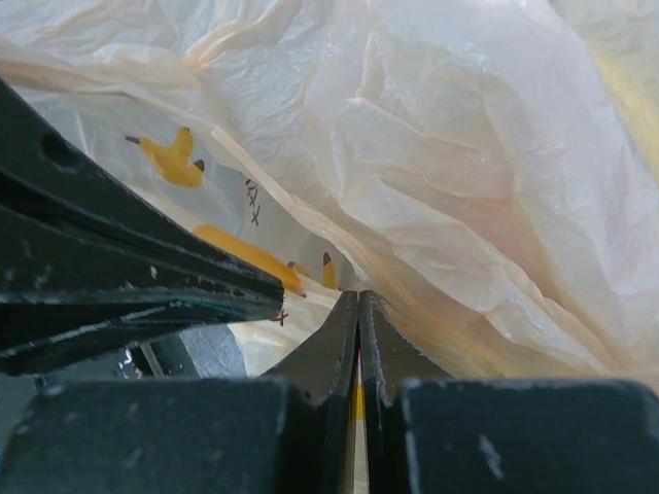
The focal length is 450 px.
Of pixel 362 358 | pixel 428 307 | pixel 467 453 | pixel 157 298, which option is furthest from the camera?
pixel 428 307

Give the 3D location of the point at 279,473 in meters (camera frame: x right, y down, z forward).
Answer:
(-0.004, 0.017, 0.034)

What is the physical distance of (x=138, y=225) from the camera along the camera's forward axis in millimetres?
117

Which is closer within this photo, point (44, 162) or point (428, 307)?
point (44, 162)

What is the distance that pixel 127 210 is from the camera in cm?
11.6

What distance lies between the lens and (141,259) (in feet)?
0.376

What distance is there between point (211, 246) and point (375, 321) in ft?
0.186

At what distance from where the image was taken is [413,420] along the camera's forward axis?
0.032 meters

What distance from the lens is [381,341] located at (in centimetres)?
9.7

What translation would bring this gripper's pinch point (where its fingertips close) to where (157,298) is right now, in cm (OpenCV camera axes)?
(-5.5, -0.4, -3.1)

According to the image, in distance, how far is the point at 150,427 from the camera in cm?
3.3

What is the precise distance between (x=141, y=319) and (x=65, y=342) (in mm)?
21

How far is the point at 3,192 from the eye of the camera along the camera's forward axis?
0.095 meters

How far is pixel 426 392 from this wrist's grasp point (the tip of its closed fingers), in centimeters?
11.6

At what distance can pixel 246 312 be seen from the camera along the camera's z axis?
14.6 cm

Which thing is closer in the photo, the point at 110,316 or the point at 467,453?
the point at 467,453

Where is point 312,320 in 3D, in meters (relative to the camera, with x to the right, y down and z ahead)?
(-0.006, 0.028, 0.172)

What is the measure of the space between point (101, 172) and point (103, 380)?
9.0cm

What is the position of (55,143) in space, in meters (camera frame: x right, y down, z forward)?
(-0.061, -0.023, 0.104)

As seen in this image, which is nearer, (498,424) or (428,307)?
(498,424)

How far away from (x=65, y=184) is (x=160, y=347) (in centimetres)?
21.0

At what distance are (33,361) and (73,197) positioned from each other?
0.194 ft

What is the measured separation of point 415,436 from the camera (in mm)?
31

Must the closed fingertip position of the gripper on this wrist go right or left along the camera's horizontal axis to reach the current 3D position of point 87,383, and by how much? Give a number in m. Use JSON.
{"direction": "left", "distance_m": 0.029}

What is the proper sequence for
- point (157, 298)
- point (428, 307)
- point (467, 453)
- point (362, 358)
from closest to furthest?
point (467, 453) < point (362, 358) < point (157, 298) < point (428, 307)
